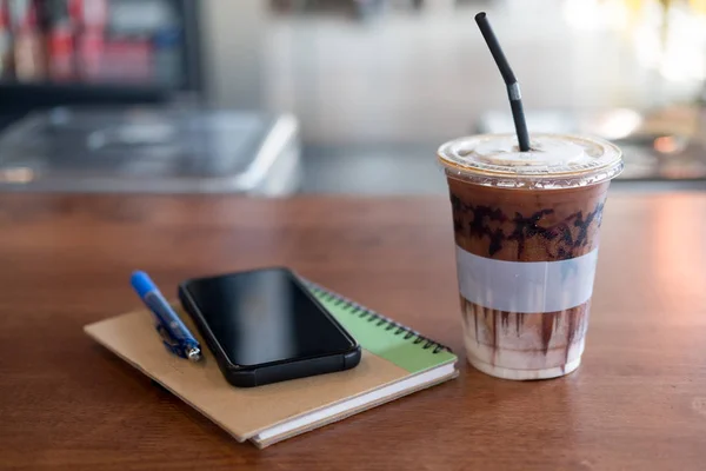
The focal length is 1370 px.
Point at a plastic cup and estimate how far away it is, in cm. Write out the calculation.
Position in the image: (527, 247)
Opposite edges: (520, 379), (534, 134)
Apparent span = sqrt((534 - 520)**2 + (379 - 134)**2) = 245 px
Physical span ~ 12.7 cm
Distance = focal length * physical span / apparent span = 1370 * 12.7 / 245 = 71.0 cm
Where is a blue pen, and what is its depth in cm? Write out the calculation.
Position in the image: (166, 319)
Opposite edges: (134, 272), (195, 360)
Apparent span = sqrt((195 - 134)**2 + (360 - 272)**2) = 107 px
Physical span ~ 6.0 cm
Distance = focal length * physical span / apparent span = 1370 * 6.0 / 107 = 76.8 cm
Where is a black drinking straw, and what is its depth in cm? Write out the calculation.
Position in the image: (507, 81)
Opposite edges: (481, 12), (528, 150)
Apparent span = sqrt((528 - 481)**2 + (150 - 12)**2) = 146 px
Physical span ~ 7.6 cm
Distance = focal length * physical span / apparent span = 1370 * 7.6 / 146 = 71.3 cm
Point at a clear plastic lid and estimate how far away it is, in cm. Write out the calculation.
Position in the image: (534, 163)
Opposite edges: (438, 158), (621, 163)
Apparent span = sqrt((621 - 438)**2 + (163 - 158)**2) = 183 px
Physical span ~ 9.4 cm
Distance = focal length * physical span / apparent span = 1370 * 9.4 / 183 = 70.4 cm
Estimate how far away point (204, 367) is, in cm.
72.3
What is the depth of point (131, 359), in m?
0.743
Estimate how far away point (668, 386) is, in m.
0.723
